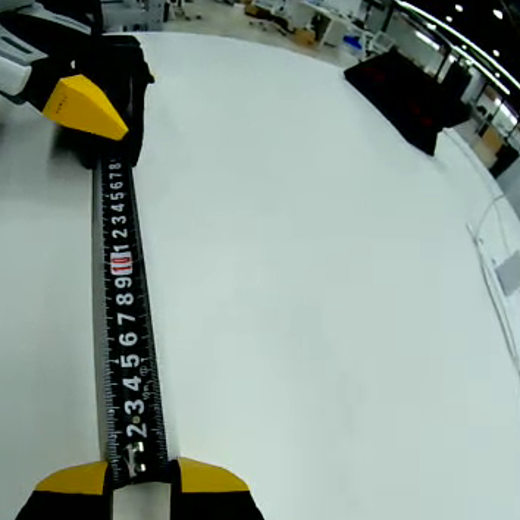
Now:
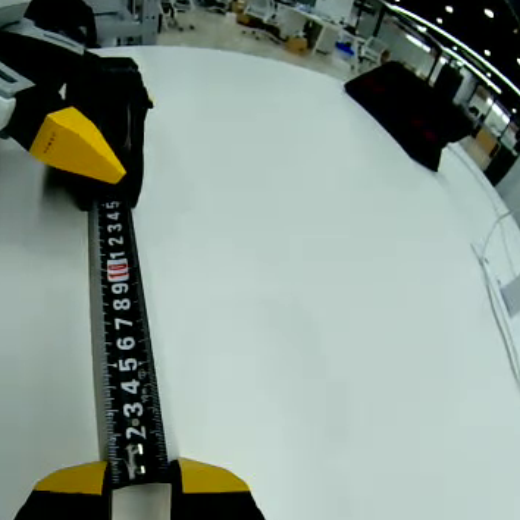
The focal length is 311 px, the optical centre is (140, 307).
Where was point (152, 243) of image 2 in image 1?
[151, 202]
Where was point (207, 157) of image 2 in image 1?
[206, 131]
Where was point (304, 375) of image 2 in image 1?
[295, 326]
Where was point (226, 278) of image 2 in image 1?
[221, 234]
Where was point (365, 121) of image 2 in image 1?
[364, 108]
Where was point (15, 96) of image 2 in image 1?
[31, 64]
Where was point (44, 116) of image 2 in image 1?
[57, 81]
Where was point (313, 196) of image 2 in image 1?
[307, 169]
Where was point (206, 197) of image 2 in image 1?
[203, 165]
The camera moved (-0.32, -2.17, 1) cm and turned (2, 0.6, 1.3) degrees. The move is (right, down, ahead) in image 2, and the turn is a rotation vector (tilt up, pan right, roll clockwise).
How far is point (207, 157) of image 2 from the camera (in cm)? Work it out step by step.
Same point in image 1: (206, 131)
Lens distortion: too large to triangulate
Depth by eye: about 22.1 cm
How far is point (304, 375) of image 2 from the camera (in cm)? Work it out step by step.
Same point in image 1: (295, 326)
Lens distortion: too large to triangulate
Depth by eye: about 14.6 cm
